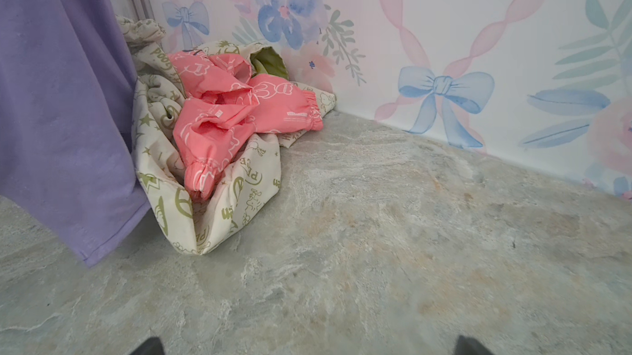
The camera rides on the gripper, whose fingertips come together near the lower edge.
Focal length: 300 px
[request] How far ahead along the tool axis is the cloth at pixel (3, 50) from the TCP?
A) 16.6 cm
B) 9.1 cm
C) 2.7 cm
D) 5.0 cm
[reply] A)
[request] What's the planar correction from the current tool axis to the cloth?
A) 21.0 cm to the right and 6.9 cm up
B) 21.0 cm to the right and 6.9 cm down
C) 21.0 cm to the left and 6.9 cm up
D) 21.0 cm to the left and 6.9 cm down
[reply] C)
